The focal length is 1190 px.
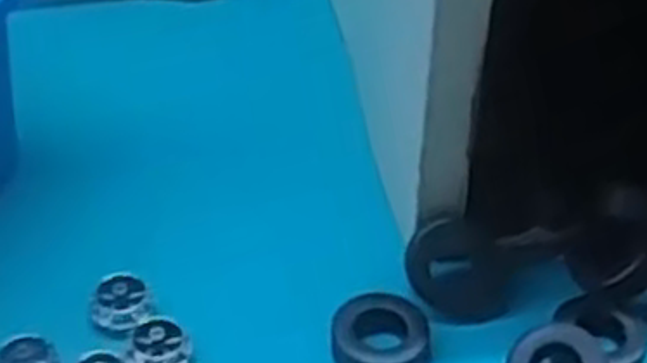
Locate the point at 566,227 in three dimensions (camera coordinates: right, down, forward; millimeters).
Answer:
(104, 20, 508)

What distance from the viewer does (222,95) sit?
2.178 ft

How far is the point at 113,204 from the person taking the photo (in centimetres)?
60.7

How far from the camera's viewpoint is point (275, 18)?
0.69 m

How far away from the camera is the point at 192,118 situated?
2.131 feet

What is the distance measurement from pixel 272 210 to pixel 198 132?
69 millimetres

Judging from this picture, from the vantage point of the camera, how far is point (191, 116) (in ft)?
2.13

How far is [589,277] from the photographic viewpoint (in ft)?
1.62

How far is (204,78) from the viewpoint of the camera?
0.66 metres

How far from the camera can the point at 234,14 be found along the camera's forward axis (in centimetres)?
68.0

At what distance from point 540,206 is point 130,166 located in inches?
8.83

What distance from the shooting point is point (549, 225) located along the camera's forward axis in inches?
20.05

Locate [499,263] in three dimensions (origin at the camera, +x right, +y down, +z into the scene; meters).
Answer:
(0.074, 0.035, 0.501)

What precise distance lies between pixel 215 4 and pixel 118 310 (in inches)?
9.90

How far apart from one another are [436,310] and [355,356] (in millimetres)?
45

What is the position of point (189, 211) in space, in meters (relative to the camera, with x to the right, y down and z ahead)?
(-0.069, 0.016, 0.613)
